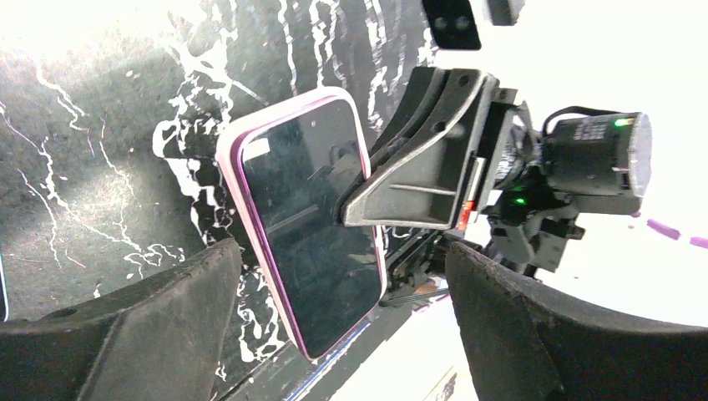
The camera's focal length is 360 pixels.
distance from camera to the pink case at [235, 188]? Use inches.
About 6.3 inches.

distance from camera to the spot at [206, 275]? Use inches.
About 4.5 inches.

distance from camera to the spot at [167, 95]? Use inches.
About 7.8 inches.

distance from camera to the spot at [398, 215]? Use inches.
About 8.9 inches.

distance from camera to the spot at [528, 384]? Use inches.
About 3.2 inches.

distance from camera to the spot at [143, 84]? Use inches.
About 7.4 inches.

What's the straight distance from the pink case at [235, 188] over to the spot at [205, 327]? Use inches.
About 2.6 inches.

Which is closer: the spot at [205, 327], the spot at [42, 165]?
The spot at [205, 327].

